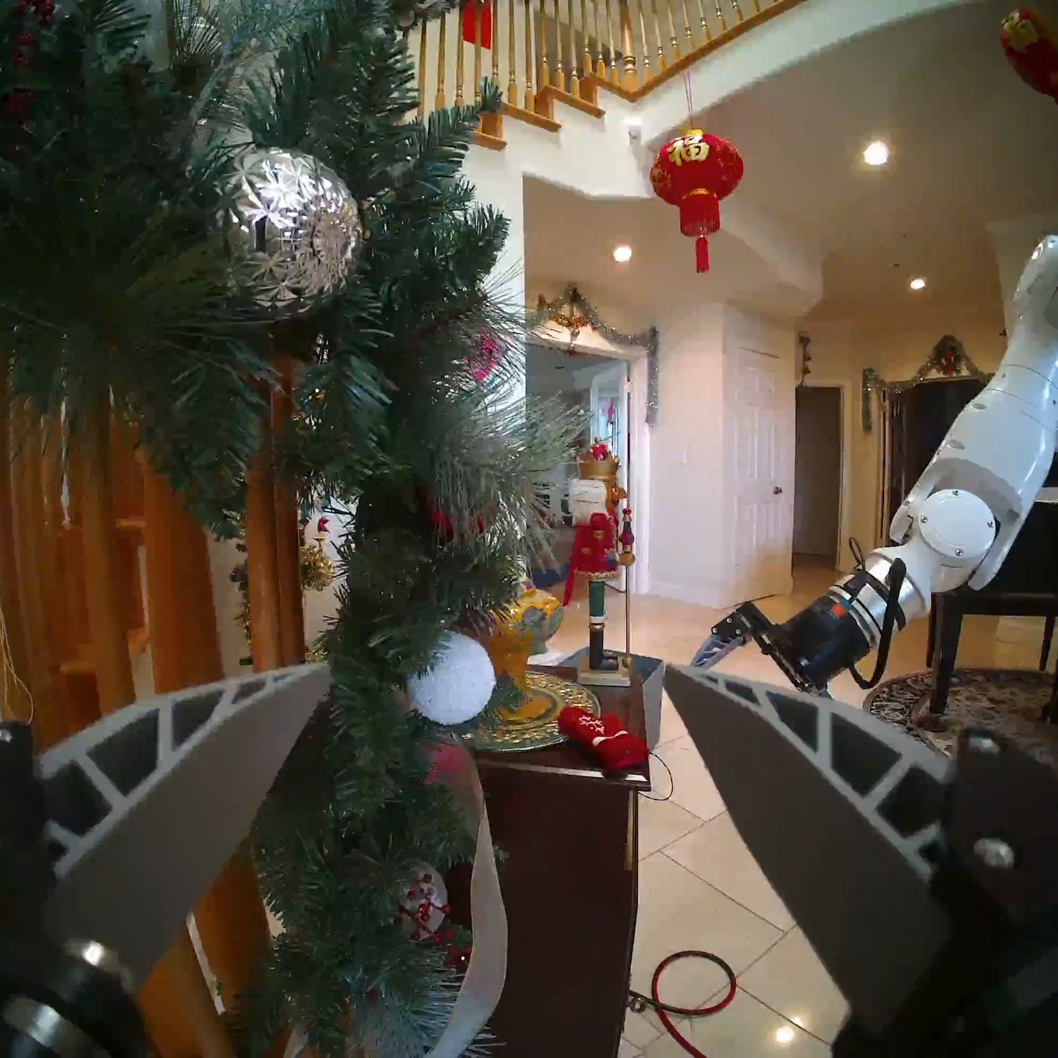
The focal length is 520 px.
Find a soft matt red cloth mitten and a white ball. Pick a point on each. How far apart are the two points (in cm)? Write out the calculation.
Soft matt red cloth mitten: at (602, 736), depth ≈ 57.2 cm
White ball: at (455, 688), depth ≈ 37.9 cm
Gap across the image ≈ 19.0 cm
Depth gap = 57.2 - 37.9 = 19.3 cm
Total distance = √(gap across the image² + depth gap²) = √(19.0² + 19.3²) = 27.1 cm
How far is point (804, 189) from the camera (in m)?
2.58
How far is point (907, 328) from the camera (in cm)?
417.3
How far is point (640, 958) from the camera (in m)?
0.97
